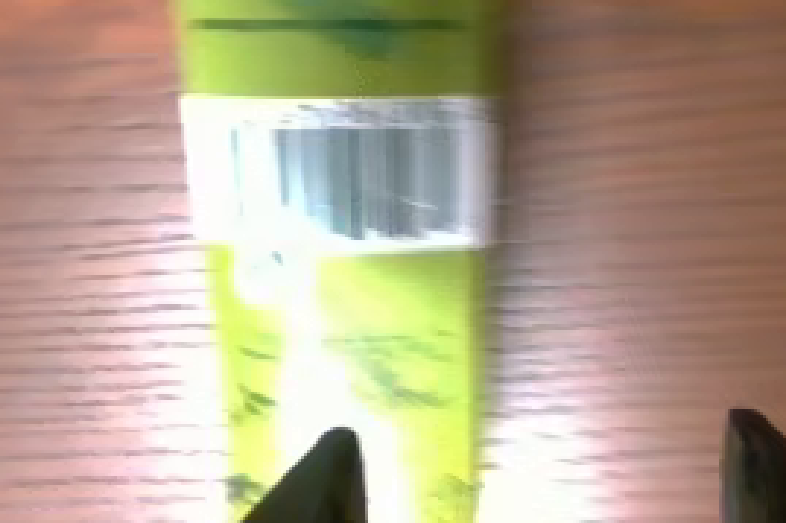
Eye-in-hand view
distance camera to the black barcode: 11.9 cm.
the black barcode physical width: 1.9 cm.
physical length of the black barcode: 3.8 cm.
